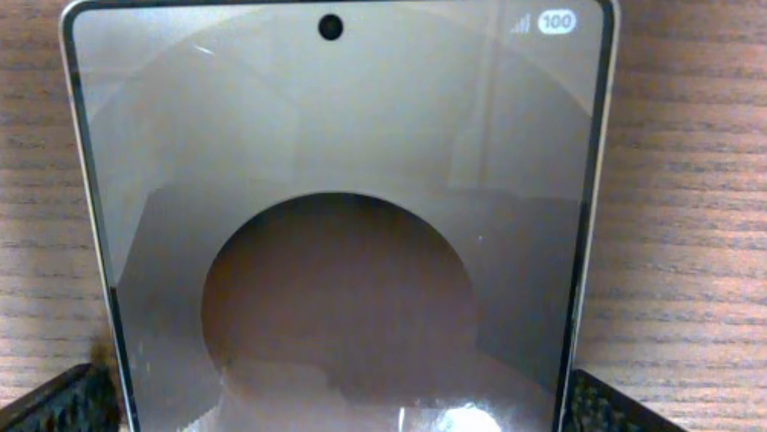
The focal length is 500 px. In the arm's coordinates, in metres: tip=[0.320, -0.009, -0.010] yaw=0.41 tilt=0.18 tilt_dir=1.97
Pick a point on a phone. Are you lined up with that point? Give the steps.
Phone: at (340, 135)
Going straight down, the gripper lands at: (336, 396)
Offset right in the image ≈ 0.000 m
Offset up in the image ≈ 0.051 m
Image right, in the arm's axes = (cos(yaw), sin(yaw)) = (cos(0.41), sin(0.41)) = (0.917, 0.399)
Image up, in the arm's axes = (-sin(yaw), cos(yaw)) = (-0.399, 0.917)
Move = offset right * image right + offset up * image up = 0.000 * (0.917, 0.399) + 0.051 * (-0.399, 0.917) = (-0.020, 0.047) m
Goal = tip + move = (0.320, -0.009) + (-0.020, 0.047) = (0.300, 0.038) m
Distance to move = sqrt((-0.020)^2 + 0.047^2) = 0.051 m
Lined up (within 0.02 m)? 0.051 >= 0.02, so no
